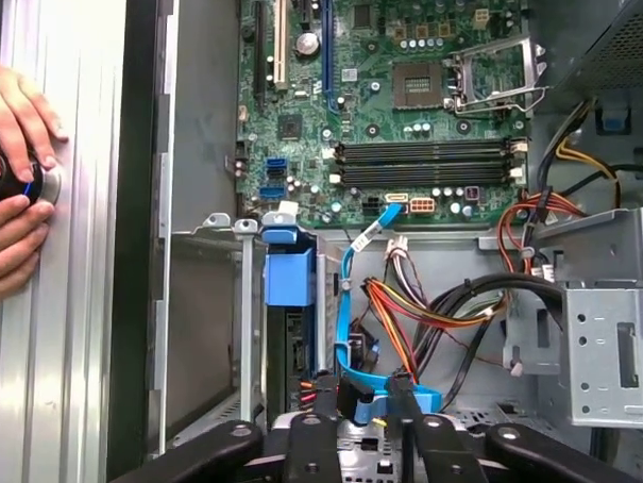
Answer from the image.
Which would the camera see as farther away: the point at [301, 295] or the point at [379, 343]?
The point at [379, 343]
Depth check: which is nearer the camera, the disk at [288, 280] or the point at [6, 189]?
The disk at [288, 280]
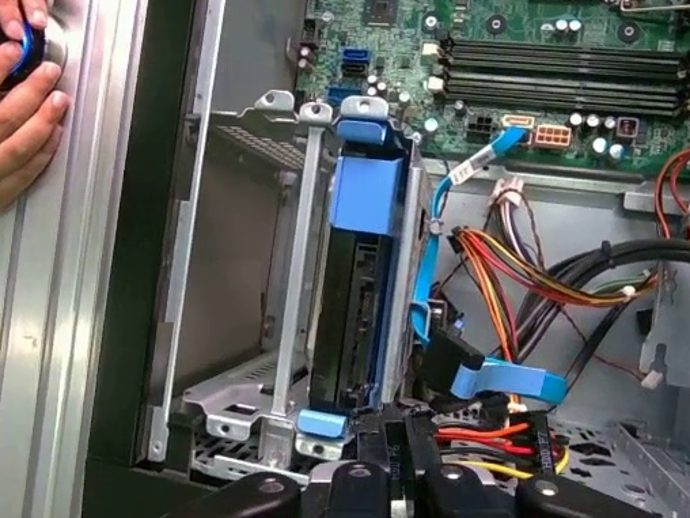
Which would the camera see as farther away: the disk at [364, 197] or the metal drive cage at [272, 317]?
The metal drive cage
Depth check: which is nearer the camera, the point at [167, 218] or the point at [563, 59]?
The point at [167, 218]
